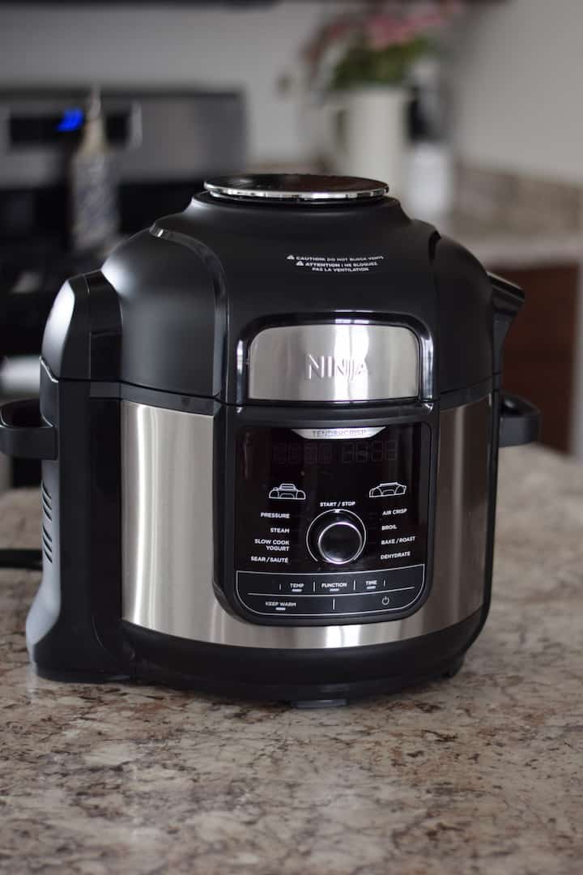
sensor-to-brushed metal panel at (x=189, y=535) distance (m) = 1.3
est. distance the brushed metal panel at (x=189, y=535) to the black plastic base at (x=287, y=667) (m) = 0.1
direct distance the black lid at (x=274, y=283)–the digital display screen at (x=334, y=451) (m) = 0.1
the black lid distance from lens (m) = 1.2
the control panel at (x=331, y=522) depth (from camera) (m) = 1.2
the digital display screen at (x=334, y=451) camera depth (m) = 1.2
